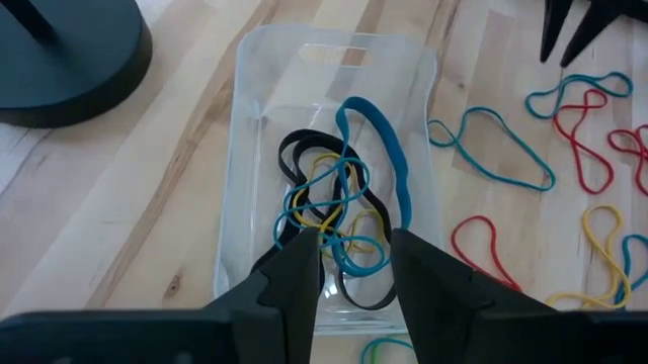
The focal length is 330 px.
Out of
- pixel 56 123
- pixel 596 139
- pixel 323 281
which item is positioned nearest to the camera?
pixel 323 281

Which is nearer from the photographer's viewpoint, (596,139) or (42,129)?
(42,129)

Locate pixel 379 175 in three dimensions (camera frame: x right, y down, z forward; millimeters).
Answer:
(44, -8, 279)

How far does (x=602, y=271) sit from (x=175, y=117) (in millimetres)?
389

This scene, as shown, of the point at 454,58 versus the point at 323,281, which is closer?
the point at 323,281

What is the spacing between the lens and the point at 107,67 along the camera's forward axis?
256 mm

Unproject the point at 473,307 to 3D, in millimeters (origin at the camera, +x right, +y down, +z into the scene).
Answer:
(26, 22, 59)

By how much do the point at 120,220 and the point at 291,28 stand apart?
18.7cm

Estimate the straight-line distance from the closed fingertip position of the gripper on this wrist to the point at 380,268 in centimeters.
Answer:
12.8

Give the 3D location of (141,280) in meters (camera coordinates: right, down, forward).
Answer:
(-0.131, 0.068, 0.230)

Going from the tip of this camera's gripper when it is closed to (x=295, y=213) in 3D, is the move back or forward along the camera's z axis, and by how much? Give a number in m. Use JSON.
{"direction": "forward", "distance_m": 0.117}

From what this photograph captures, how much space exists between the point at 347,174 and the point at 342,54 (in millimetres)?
139

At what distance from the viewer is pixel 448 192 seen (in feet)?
0.941

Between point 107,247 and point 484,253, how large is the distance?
11.49 inches

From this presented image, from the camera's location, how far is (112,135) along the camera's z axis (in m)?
0.264

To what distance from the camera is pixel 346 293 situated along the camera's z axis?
0.771ft

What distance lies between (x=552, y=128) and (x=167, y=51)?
1.246ft

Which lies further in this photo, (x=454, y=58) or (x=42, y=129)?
(x=454, y=58)

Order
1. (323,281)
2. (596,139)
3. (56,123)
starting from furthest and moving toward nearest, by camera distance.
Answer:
(596,139), (56,123), (323,281)

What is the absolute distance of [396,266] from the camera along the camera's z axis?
0.098 meters

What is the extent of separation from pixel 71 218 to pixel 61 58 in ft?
0.414

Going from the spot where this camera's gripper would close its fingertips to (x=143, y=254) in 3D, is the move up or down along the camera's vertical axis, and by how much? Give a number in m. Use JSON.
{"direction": "down", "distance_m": 0.031}

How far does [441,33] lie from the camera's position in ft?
1.152

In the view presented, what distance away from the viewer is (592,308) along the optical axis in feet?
0.894

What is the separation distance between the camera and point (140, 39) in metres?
0.270

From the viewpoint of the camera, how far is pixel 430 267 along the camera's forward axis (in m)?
0.076

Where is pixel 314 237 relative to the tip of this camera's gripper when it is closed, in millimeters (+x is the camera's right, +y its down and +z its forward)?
(-14, -4, -12)
